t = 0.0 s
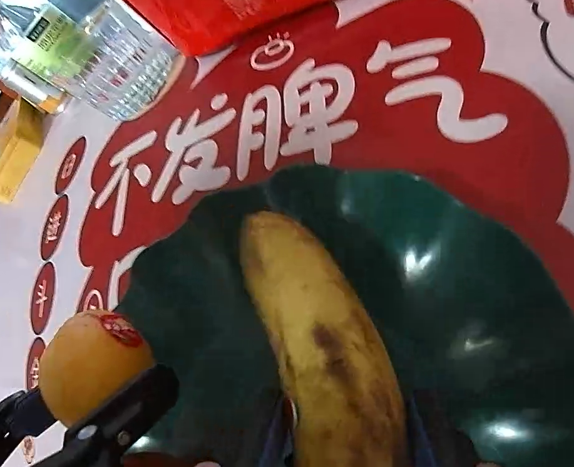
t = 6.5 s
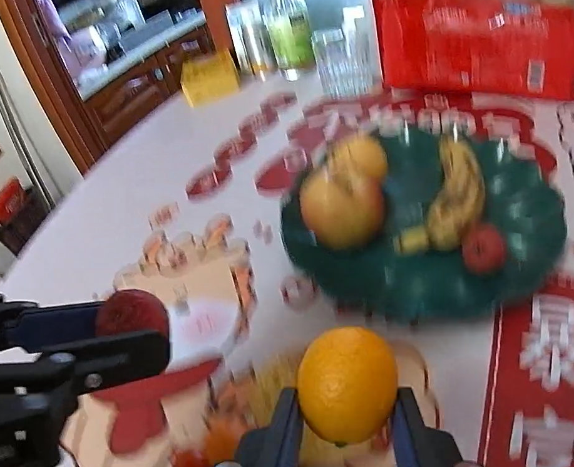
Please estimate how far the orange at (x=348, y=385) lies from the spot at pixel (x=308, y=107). 49.0 centimeters.
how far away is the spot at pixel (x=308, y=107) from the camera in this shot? 53.4 centimeters.
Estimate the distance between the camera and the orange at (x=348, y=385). 9.9 centimeters.
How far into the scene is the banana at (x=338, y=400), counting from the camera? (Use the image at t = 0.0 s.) 9.8 centimeters.
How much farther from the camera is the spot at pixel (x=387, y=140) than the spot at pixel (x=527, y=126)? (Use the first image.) 3.1 centimeters.
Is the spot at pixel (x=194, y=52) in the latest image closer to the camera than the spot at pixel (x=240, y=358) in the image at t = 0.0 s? No.
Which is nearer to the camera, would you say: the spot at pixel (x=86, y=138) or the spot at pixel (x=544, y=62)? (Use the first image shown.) The spot at pixel (x=544, y=62).
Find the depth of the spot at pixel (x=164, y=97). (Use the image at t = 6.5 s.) 162.2 centimeters.
